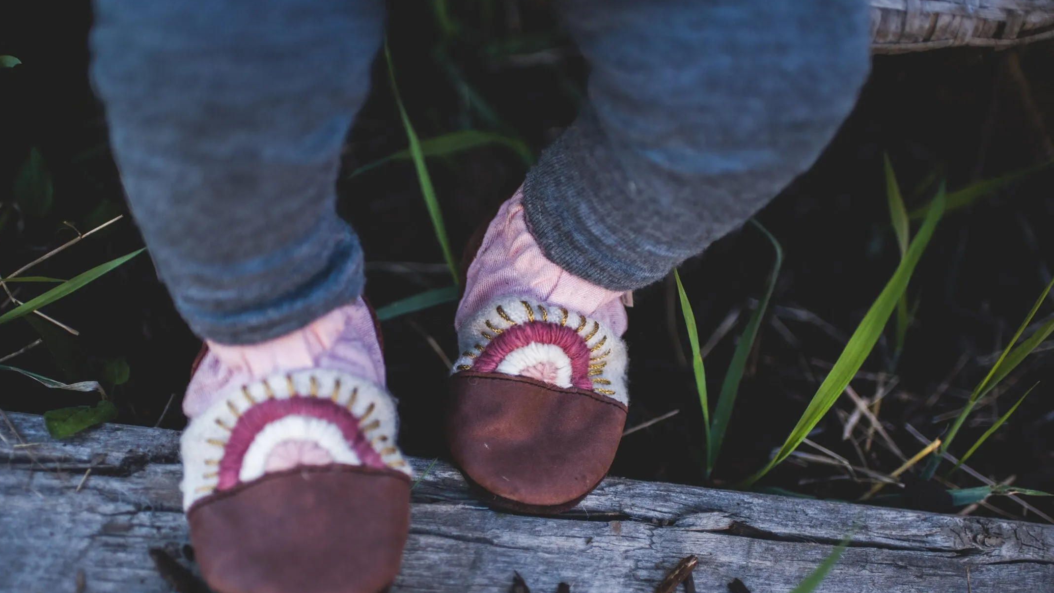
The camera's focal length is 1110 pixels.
Of the leather toe cap at (303, 540) and the green grass blade at (857, 343), the one sitting further away is the green grass blade.
A grasp on the green grass blade at (857, 343) requires a jaw opening of about 0.8cm.
The cream felt detail at (286, 387) is at a depth of 31.7cm.
The real-world length of the cream felt detail at (286, 387) comes to approximately 6.3cm.
